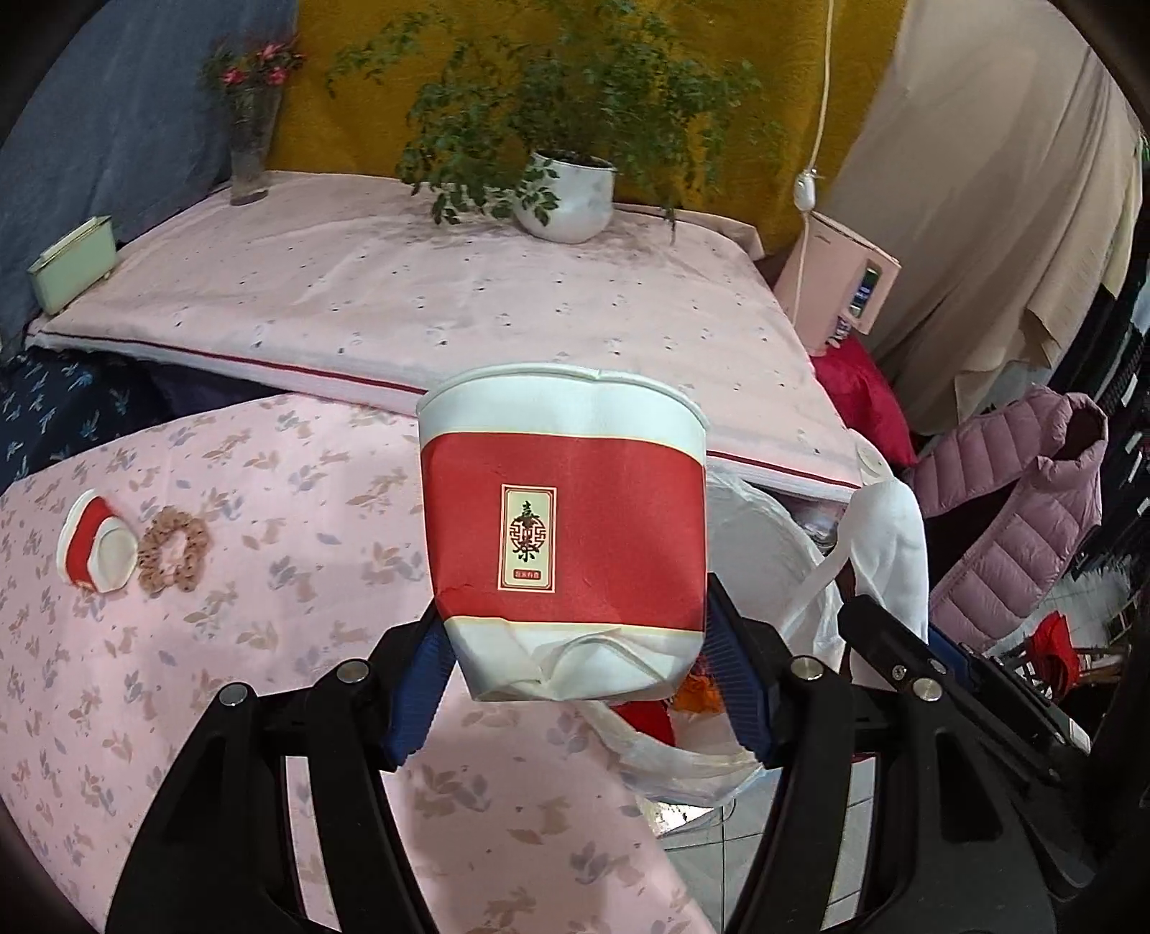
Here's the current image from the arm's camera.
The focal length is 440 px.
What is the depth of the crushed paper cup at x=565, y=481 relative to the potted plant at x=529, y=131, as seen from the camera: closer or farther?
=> closer
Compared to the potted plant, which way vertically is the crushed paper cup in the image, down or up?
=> down
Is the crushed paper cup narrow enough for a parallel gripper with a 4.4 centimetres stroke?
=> no
